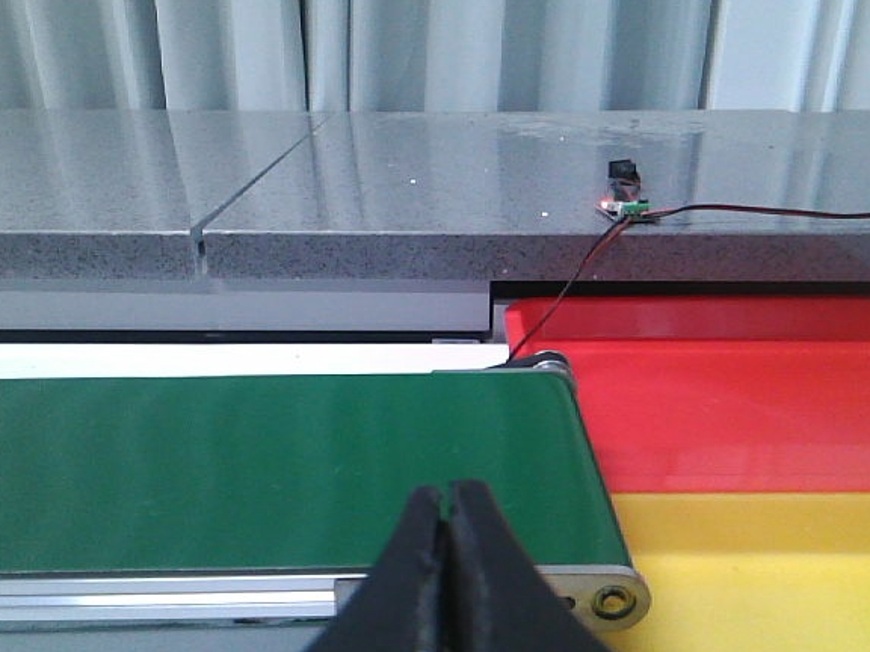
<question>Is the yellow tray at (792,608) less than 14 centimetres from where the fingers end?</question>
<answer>no</answer>
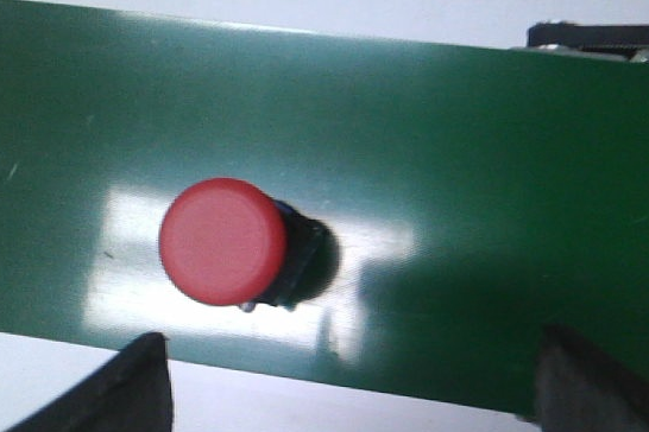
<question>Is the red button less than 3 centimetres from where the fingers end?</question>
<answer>no</answer>
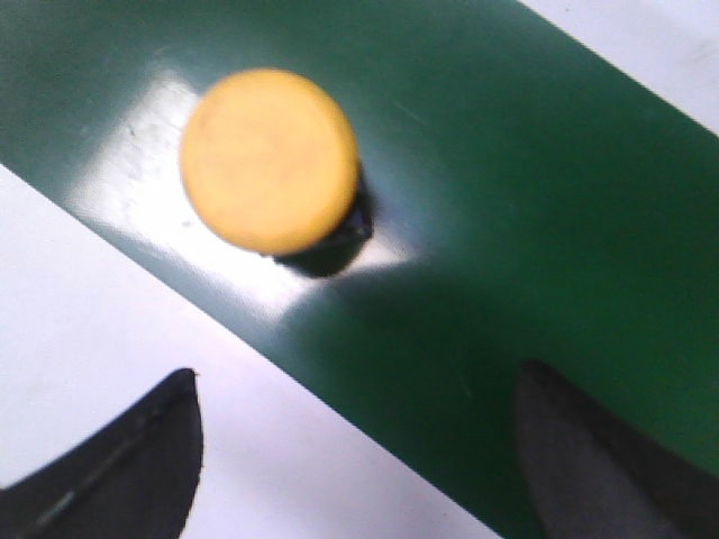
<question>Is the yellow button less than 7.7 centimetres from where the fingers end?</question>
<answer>yes</answer>
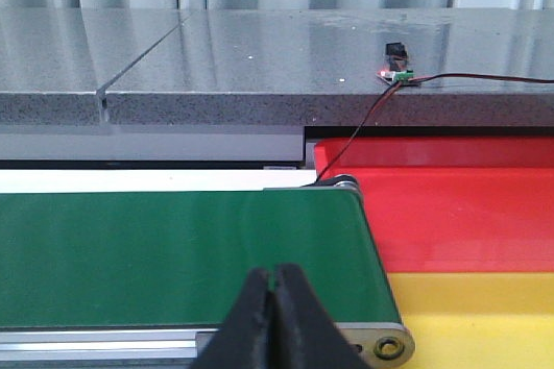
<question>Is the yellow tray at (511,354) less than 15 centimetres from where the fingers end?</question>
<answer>no</answer>
